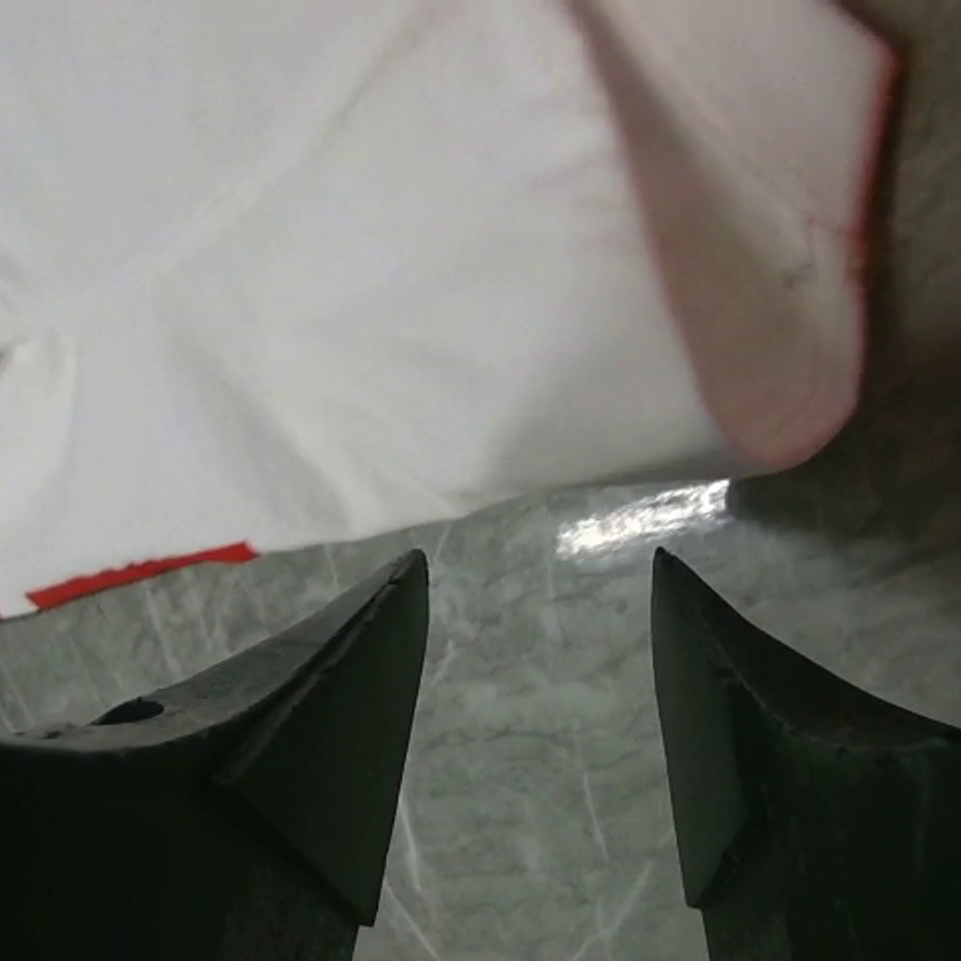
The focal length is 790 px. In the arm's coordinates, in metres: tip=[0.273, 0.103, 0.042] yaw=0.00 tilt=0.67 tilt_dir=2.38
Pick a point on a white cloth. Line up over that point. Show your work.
White cloth: pixel (279, 275)
Where the gripper would land: (614, 507)
Gap right in the image ~ -0.090 m
Gap up in the image ~ 0.044 m
Image right, in the arm's axes = (cos(yaw), sin(yaw)) = (cos(0.00), sin(0.00)) = (1.000, 0.000)
Image up, in the arm's axes = (-sin(yaw), cos(yaw)) = (0.000, 1.000)
Move = gap right * image right + gap up * image up = -0.090 * (1.000, 0.000) + 0.044 * (0.000, 1.000) = (-0.090, 0.044) m
Target = tip + move = (0.273, 0.103) + (-0.090, 0.044) = (0.183, 0.147) m
Length of the move = sqrt((-0.090)**2 + 0.044**2) = 0.100 m
Lined up before the move (within 0.02 m)? 0.100 >= 0.02, so no
